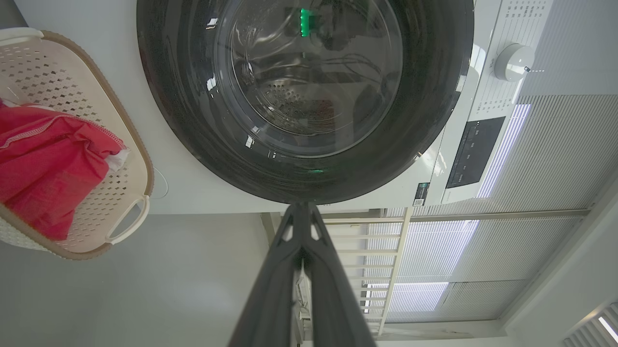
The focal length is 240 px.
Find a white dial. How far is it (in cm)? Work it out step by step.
Position in the image: (514, 62)
Edge pixels: (505, 80), (521, 45)
Apparent size = √((521 − 505)² + (80 − 45)²) = 38 px
Real size ≈ 5.5 cm
Distance from the camera = focal length × real size ÷ apparent size = 240 × 5.5 ÷ 38 = 34.7 cm
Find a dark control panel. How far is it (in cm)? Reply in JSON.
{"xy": [470, 152], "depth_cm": 45.8}
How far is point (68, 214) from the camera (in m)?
0.329
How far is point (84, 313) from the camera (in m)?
0.422
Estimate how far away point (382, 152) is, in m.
0.419
